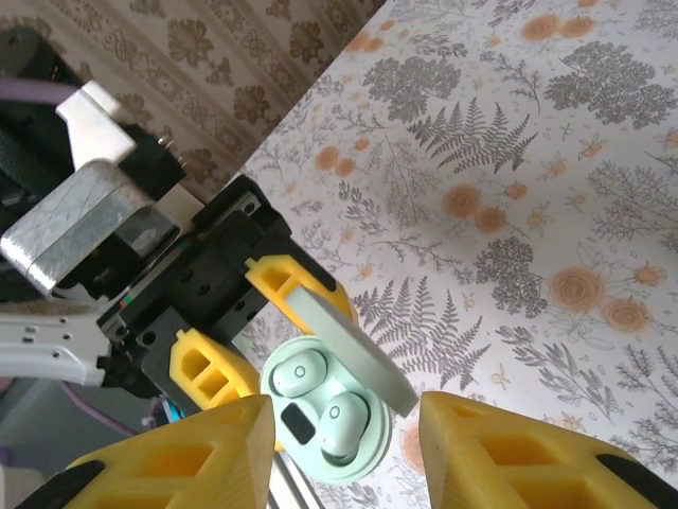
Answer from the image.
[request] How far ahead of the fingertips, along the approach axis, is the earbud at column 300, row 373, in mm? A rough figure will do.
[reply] 53mm
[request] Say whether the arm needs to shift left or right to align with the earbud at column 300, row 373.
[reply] left
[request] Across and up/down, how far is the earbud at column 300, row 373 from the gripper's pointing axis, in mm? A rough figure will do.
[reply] 17mm left; 35mm down
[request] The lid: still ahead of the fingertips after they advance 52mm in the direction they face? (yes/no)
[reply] no
